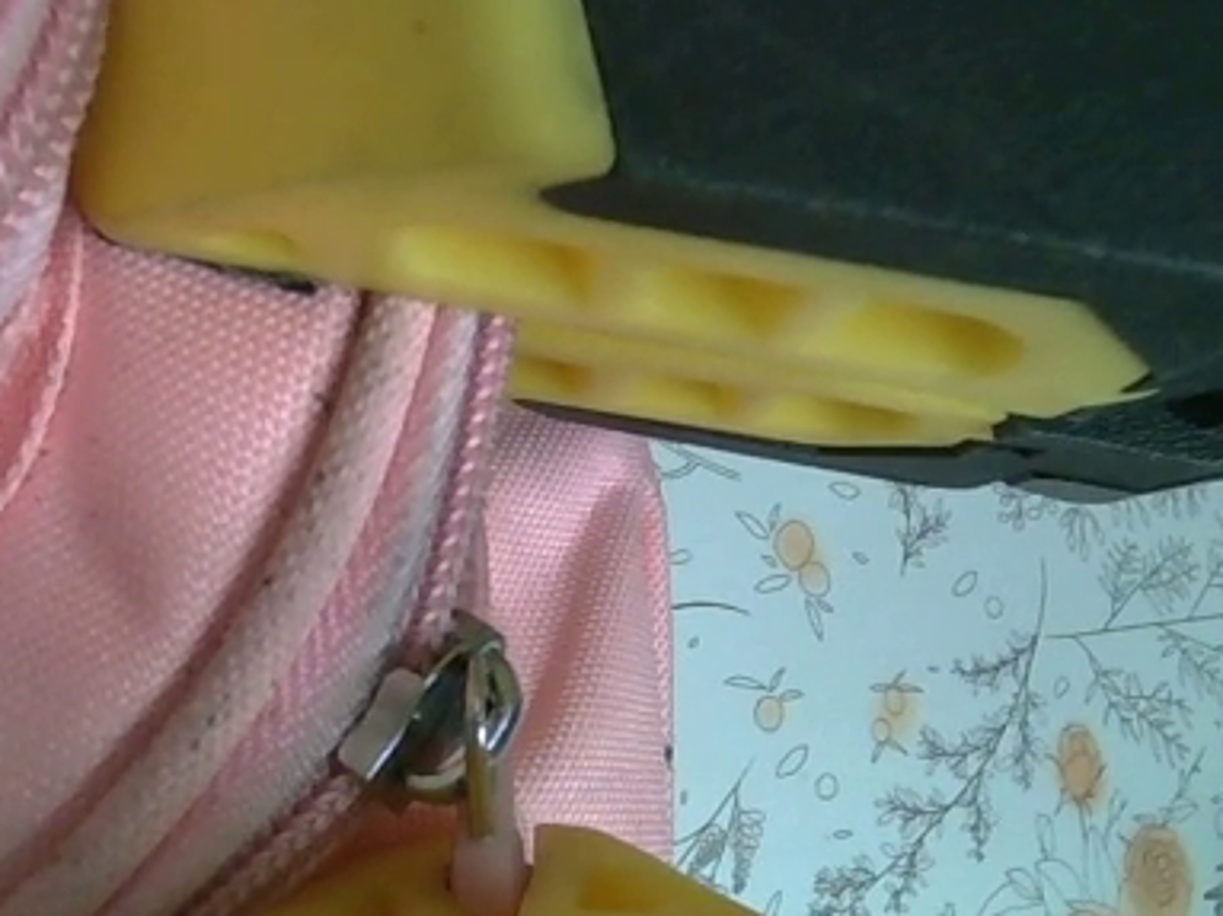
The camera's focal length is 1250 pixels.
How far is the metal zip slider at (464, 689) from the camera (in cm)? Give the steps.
True size: about 1.2 cm
Opposite edges: (409, 801), (495, 630)
Size in the image = sqrt((495 - 409)^2 + (801 - 630)^2) = 191 px
Depth = focal length * true size / size in the image = 1250 * 1.2 / 191 = 7.9 cm
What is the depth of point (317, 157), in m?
0.061
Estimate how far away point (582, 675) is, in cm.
10.6
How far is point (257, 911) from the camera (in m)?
0.078
